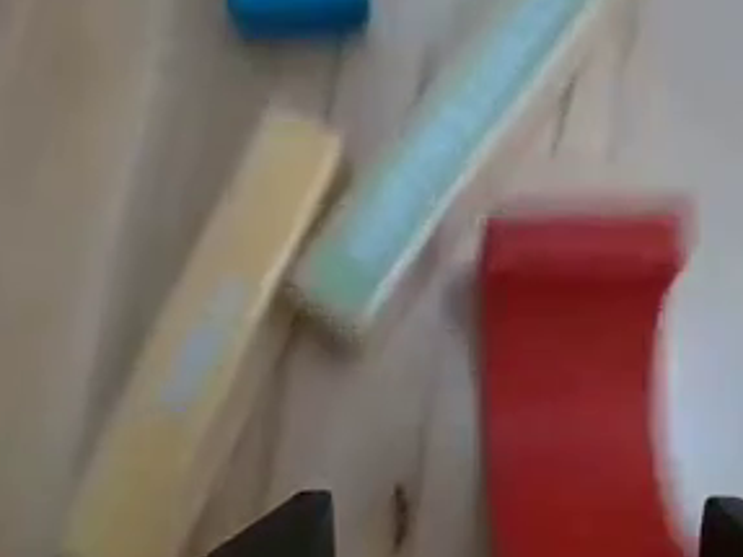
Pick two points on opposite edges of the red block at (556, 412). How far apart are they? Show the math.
Actual size ≈ 2.8 cm
Edges: (481, 416), (657, 409)
Apparent size = sqrt((657 - 481)^2 + (416 - 409)^2) = 176 px
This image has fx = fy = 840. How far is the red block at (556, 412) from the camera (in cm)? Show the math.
Depth = focal length * actual size / apparent size = 840 * 2.8 / 176 = 13.4 cm
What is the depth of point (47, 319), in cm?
15.3
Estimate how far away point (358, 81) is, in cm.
16.0
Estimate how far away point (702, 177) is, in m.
0.158
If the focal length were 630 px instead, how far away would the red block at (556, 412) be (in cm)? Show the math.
Depth = focal length * actual size / apparent size = 630 * 2.8 / 176 = 10.0 cm
